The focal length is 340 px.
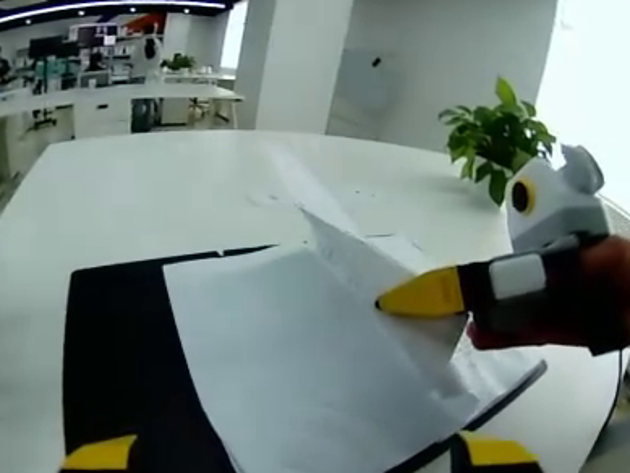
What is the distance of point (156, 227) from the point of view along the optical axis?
1.439 ft

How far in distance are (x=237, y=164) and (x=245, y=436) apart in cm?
63.8

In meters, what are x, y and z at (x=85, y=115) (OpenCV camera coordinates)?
(-1.457, -0.847, 1.754)

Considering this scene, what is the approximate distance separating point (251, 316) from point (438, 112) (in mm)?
2903

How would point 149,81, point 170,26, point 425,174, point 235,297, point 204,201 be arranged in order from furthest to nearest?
1. point 170,26
2. point 149,81
3. point 425,174
4. point 204,201
5. point 235,297

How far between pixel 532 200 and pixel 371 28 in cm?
367.2

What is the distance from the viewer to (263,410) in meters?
0.227

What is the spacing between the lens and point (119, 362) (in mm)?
235

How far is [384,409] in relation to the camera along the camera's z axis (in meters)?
0.244

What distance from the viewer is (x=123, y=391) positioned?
212 mm

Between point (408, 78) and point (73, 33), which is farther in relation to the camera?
point (73, 33)

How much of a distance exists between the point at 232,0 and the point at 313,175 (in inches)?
283.31

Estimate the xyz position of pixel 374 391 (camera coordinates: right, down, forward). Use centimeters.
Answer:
(5.1, 12.7, 26.0)

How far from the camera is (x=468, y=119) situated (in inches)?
37.14

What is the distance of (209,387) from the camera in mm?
235

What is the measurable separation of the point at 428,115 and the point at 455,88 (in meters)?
0.376

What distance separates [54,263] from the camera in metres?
0.325

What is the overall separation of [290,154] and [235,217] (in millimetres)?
442

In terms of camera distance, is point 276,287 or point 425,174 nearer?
point 276,287

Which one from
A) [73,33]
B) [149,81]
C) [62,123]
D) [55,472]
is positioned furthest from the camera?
[62,123]

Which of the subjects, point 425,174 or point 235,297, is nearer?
point 235,297

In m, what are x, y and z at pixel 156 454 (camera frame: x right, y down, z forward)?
(-0.106, 0.142, 0.175)

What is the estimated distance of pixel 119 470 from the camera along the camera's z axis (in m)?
0.063
